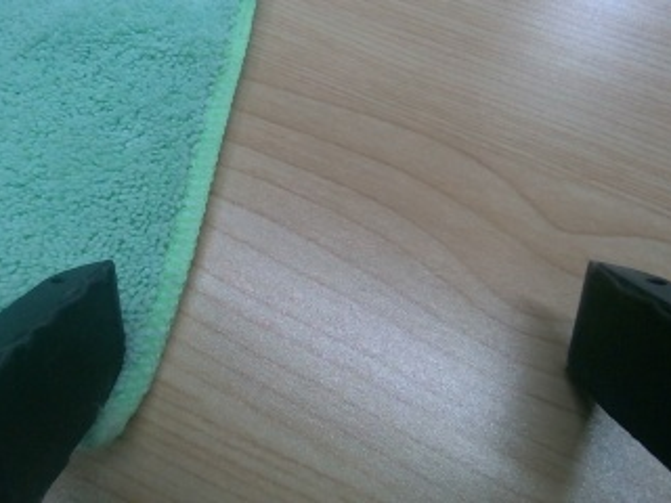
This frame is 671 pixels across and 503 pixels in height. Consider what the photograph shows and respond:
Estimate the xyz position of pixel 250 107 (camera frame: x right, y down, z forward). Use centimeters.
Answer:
(-2.4, -4.0, 12.5)

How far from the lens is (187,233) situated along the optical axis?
105 millimetres

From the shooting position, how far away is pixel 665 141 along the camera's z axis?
0.127 m

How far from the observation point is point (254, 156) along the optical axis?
0.387ft

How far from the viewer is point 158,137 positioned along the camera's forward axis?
4.07 inches

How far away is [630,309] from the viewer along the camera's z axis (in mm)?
74

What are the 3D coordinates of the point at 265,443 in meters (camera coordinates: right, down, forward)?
(-0.014, 0.038, 0.089)

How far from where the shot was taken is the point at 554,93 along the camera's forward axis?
133 millimetres

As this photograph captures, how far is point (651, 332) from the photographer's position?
0.231 feet

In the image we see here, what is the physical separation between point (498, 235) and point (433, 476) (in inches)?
2.22

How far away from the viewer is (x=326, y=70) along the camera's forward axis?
13.3 cm

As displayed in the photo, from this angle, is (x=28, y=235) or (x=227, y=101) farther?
(x=227, y=101)

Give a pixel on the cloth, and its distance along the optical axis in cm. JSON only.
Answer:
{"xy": [19, 147], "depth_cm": 10.0}

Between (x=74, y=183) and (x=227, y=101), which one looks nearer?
(x=74, y=183)

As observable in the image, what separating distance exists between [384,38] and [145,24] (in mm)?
70

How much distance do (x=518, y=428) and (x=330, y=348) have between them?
0.041m

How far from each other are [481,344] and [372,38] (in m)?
0.096

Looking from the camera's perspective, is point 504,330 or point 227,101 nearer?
point 504,330
